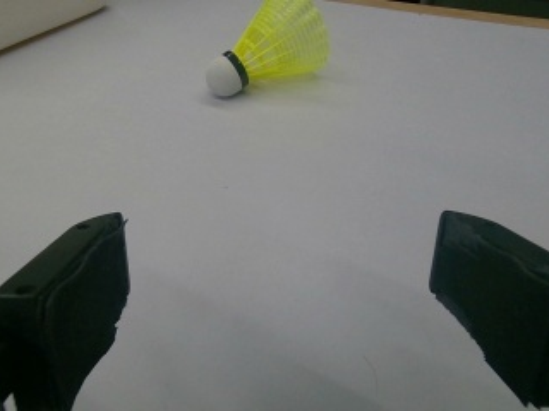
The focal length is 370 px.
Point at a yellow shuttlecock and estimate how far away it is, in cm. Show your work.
Pixel: (282, 45)
Edges: (219, 56), (322, 25)
Apparent size = sqrt((322 - 219)^2 + (56 - 25)^2) = 108 px
True size ≈ 7.2 cm
Distance = focal length * true size / apparent size = 370 * 7.2 / 108 = 24.7 cm
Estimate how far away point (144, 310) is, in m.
0.144
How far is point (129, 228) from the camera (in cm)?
17.5
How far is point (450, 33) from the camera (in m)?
0.335
